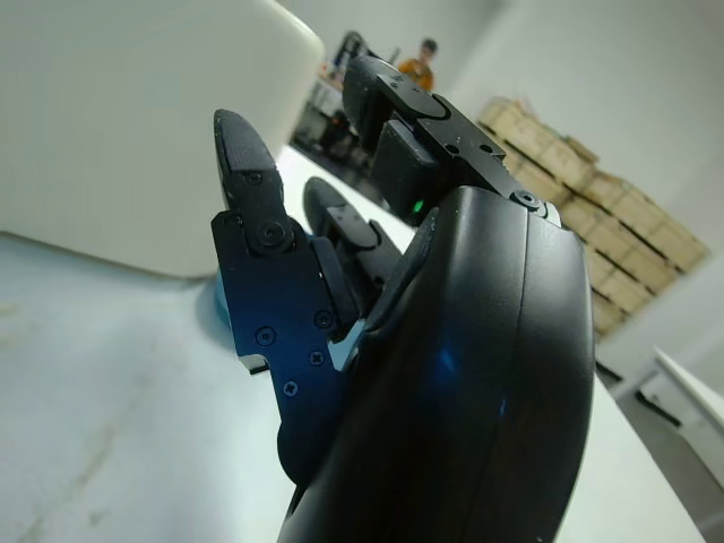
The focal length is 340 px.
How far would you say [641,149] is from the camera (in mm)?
2814

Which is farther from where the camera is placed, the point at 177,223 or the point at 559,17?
the point at 559,17

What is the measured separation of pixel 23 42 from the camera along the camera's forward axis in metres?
0.13

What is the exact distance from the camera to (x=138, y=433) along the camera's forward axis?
0.14 metres

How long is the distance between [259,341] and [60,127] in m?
0.16

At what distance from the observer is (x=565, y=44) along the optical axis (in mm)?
2851

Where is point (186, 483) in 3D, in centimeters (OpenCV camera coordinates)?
(-6.8, 9.0, 13.9)

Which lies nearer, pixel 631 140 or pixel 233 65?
pixel 233 65

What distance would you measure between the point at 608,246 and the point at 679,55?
5.323 ft

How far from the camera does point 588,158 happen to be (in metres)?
2.60

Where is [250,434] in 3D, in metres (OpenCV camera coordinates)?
(-0.051, 0.086, 0.172)

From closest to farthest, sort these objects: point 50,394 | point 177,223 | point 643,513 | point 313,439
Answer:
point 313,439, point 50,394, point 177,223, point 643,513

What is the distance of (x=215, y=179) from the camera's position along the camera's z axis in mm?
184

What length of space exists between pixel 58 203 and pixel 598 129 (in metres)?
3.75

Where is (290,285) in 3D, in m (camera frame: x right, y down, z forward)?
(-0.013, 0.004, 0.076)

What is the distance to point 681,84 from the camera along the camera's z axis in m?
2.63

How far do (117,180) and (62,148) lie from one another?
0.03 m

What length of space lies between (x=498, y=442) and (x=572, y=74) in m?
3.78

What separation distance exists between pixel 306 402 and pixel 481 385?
3.6cm

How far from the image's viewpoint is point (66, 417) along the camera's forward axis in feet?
0.43

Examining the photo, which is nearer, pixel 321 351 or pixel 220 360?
pixel 321 351

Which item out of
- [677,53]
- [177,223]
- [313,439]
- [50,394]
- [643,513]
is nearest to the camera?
[313,439]

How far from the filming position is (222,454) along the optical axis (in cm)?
15.7
